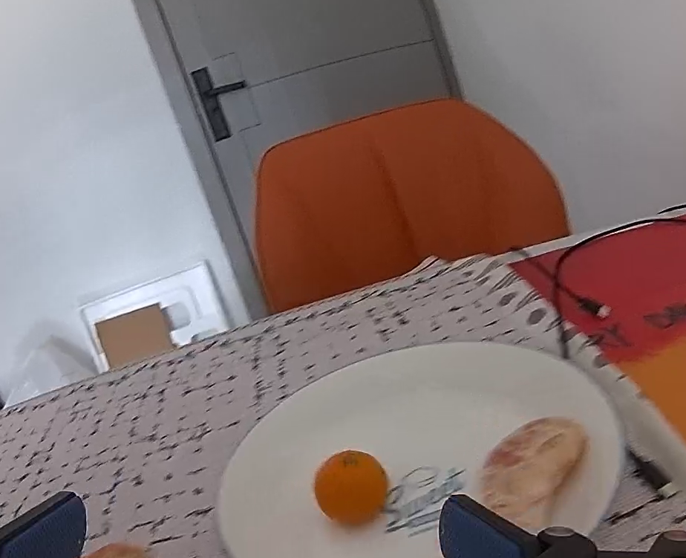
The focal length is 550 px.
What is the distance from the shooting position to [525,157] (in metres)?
0.804

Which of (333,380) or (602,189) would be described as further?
(602,189)

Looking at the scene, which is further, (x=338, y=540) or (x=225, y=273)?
(x=225, y=273)

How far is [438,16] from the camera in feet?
5.337

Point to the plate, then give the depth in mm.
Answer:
(452,394), 324 mm

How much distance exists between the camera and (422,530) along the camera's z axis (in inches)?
9.72

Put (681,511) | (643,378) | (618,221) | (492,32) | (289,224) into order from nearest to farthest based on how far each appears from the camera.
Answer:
(681,511) → (643,378) → (289,224) → (618,221) → (492,32)

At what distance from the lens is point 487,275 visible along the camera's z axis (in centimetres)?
50.5

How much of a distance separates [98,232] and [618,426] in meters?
1.720

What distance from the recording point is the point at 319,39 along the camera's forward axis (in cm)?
160.7

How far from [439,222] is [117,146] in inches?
46.56

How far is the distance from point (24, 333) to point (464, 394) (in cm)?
182.0

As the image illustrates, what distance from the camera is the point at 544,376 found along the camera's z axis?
29.3 centimetres

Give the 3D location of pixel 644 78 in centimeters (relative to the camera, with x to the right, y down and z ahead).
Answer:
(54.9, -37.7, 84.9)

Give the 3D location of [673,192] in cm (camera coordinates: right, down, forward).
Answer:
(60.9, -17.9, 88.3)

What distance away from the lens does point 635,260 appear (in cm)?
48.5

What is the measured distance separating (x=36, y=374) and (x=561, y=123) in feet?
5.467

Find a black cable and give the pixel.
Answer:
(594, 307)

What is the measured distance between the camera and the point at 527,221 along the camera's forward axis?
794 mm
